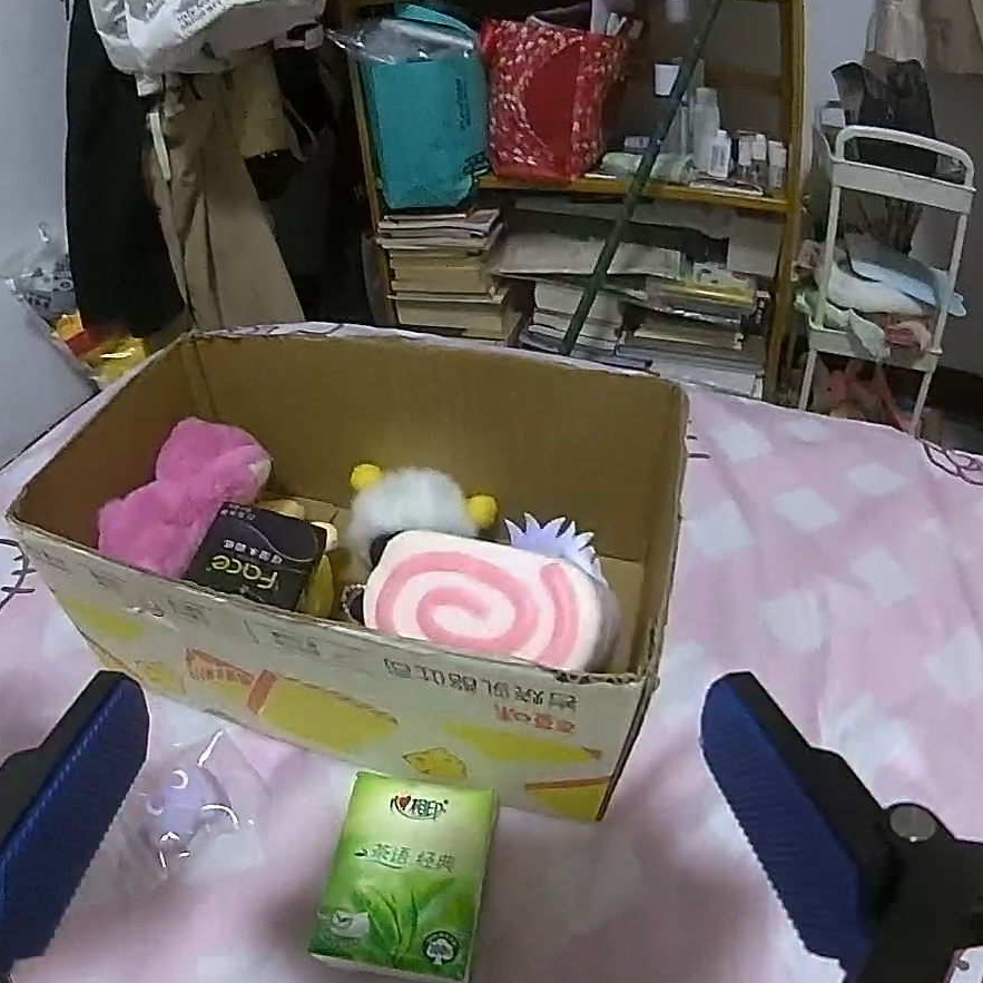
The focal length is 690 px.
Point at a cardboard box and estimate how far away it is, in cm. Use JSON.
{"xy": [592, 445], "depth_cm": 29.4}
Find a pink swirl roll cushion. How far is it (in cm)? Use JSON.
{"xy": [474, 597], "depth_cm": 20.9}
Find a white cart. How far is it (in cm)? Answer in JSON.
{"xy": [846, 174], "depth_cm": 64.8}
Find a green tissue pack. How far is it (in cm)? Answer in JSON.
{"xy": [406, 873], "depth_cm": 20.8}
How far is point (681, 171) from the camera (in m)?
0.888
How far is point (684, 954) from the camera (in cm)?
19.0
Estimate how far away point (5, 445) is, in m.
1.181
